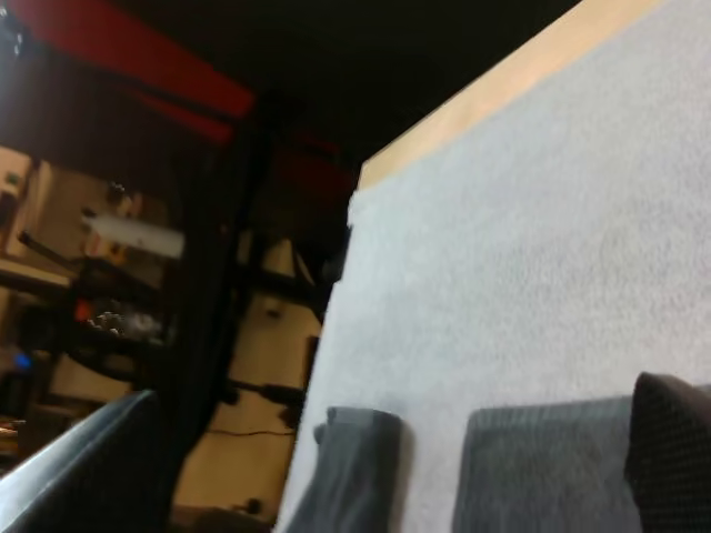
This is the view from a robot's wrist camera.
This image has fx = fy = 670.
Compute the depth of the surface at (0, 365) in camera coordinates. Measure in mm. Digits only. 1939
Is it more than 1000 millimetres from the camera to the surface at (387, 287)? nope
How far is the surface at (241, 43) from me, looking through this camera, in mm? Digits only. 1112
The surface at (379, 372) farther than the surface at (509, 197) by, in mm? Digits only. 107
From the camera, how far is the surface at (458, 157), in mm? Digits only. 581
